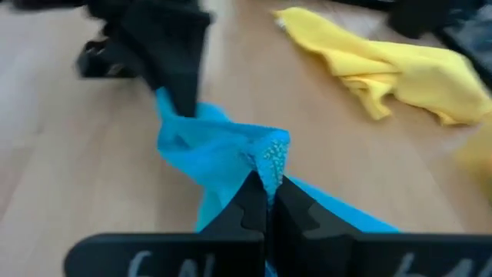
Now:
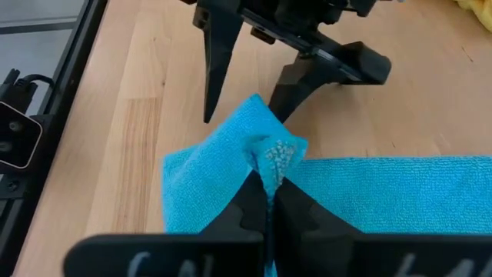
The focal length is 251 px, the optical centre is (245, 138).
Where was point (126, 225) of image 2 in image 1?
out of view
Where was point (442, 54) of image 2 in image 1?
[337, 132]
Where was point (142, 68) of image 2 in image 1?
[15, 108]
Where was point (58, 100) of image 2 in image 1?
out of view
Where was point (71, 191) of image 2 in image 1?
out of view
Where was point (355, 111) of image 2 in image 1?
hidden
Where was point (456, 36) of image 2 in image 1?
[347, 118]
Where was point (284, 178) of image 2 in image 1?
on the gripper
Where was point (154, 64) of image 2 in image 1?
[35, 106]
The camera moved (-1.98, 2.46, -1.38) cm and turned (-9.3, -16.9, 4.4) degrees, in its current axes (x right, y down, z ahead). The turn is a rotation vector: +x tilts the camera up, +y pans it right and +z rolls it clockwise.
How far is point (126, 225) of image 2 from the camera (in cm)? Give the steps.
Match in image 1: out of view, so can't triangulate
Depth: about 19.3 cm
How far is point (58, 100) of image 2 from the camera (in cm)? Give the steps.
Match in image 1: out of view, so can't triangulate
Depth: about 25.0 cm
